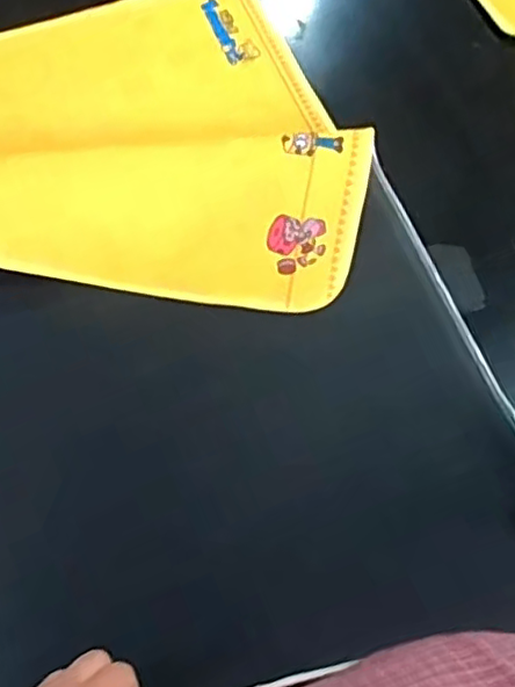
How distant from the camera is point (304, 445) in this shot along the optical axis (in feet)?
1.901

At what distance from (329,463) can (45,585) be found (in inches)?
10.22

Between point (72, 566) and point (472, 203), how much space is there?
549mm

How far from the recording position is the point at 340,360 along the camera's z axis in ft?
1.938

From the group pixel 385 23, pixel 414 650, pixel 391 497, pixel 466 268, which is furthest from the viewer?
pixel 385 23

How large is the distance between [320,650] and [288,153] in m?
0.462

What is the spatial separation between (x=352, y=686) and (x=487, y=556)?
236mm

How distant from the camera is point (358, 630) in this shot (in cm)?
53.4

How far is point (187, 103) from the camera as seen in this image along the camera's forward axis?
779mm

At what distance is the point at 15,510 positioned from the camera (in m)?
0.516

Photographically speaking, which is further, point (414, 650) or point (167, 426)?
point (167, 426)

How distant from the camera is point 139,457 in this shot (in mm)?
566

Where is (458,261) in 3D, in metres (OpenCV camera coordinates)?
(0.206, -0.084, 0.707)

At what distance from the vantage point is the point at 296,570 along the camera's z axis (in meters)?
0.554

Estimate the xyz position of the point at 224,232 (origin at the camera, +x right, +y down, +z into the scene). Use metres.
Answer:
(-0.036, -0.110, 0.652)

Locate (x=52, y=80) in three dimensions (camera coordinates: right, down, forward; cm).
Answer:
(-25.5, -32.3, 78.1)

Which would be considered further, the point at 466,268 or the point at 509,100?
the point at 509,100

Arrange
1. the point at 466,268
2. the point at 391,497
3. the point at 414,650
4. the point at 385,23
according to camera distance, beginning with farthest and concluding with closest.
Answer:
1. the point at 385,23
2. the point at 466,268
3. the point at 391,497
4. the point at 414,650

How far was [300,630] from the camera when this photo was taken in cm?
53.7

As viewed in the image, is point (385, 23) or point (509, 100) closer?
point (509, 100)

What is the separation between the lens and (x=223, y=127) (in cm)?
76.5

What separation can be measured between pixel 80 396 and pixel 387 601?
1.025 feet

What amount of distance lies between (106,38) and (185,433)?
1.741 ft
